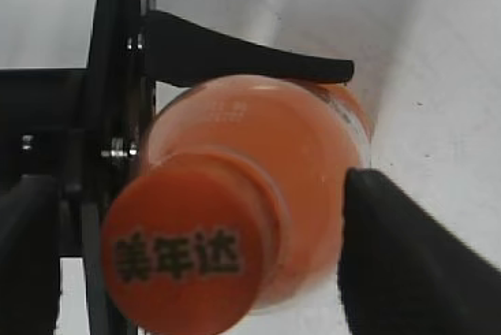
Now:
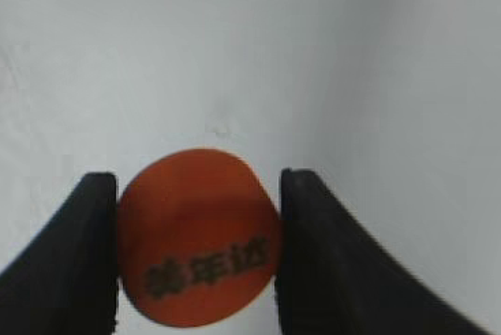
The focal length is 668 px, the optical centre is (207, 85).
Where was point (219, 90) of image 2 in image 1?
out of view
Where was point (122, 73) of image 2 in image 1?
out of view
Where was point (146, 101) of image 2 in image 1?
out of view
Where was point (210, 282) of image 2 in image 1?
moved
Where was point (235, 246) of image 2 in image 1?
moved
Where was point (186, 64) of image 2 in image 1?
out of view
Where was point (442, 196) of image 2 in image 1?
out of view
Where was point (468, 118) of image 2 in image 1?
out of view
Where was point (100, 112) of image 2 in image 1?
out of view
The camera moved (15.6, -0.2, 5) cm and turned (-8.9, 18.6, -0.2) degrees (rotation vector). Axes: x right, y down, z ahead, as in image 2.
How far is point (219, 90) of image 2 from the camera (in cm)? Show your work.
Same point in image 1: out of view, so can't triangulate
Estimated depth ≈ 31.3 cm
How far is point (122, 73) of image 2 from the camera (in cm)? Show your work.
Same point in image 1: out of view, so can't triangulate
Estimated depth ≈ 30.9 cm
